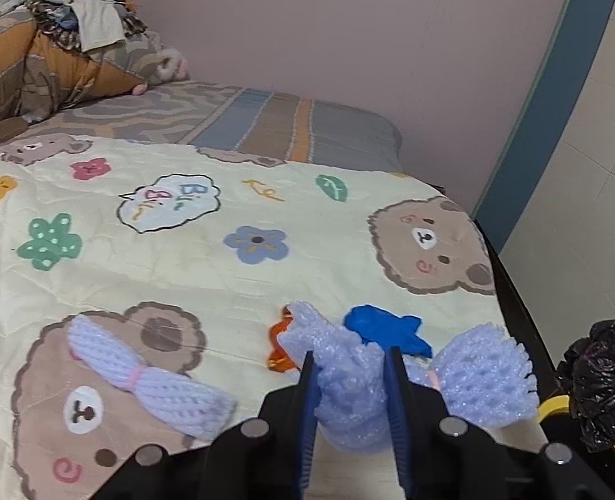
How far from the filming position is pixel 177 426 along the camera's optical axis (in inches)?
8.52

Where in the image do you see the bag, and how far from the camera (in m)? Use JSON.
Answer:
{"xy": [601, 390], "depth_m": 0.147}

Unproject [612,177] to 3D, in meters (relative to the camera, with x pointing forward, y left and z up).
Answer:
(0.810, -0.990, 0.269)

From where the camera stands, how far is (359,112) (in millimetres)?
1468

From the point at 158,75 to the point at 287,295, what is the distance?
1388 mm

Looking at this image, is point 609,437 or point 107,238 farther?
point 107,238

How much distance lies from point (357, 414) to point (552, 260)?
4.335 feet

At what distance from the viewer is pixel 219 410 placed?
0.231 metres

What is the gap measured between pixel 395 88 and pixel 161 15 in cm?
123.2

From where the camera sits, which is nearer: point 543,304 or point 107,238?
point 107,238

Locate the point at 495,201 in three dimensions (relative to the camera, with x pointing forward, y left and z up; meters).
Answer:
(1.596, -0.951, 0.262)

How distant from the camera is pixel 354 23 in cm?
134.0

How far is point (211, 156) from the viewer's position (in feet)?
2.120

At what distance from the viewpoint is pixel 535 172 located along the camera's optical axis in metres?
1.276

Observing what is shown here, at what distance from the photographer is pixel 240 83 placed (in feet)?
5.079

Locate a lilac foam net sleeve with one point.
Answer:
[351, 401]

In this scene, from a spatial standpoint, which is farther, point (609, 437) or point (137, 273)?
point (137, 273)

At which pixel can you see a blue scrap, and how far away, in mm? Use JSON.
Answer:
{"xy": [385, 330], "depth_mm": 314}

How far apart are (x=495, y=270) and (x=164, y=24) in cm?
202.7

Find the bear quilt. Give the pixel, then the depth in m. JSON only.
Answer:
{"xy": [123, 253], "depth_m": 0.378}

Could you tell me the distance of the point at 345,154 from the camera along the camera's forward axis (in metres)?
0.969
